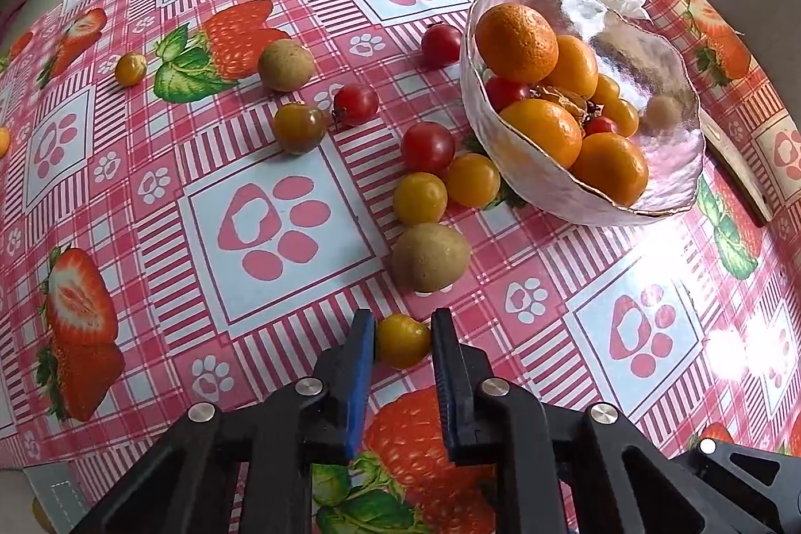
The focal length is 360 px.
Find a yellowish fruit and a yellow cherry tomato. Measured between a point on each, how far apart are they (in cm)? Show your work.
Yellowish fruit: at (286, 66), depth ~ 14.2 cm
Yellow cherry tomato: at (420, 196), depth ~ 12.9 cm
Difference in the image plane ~ 8.5 cm
Depth difference = 14.2 - 12.9 = 1.3 cm
Total distance = sqrt(difference in the image plane**2 + depth difference**2) = sqrt(8.5**2 + 1.3**2) = 8.6 cm
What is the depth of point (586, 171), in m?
0.132
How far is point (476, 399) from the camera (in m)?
0.073
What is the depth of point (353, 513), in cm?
10.5
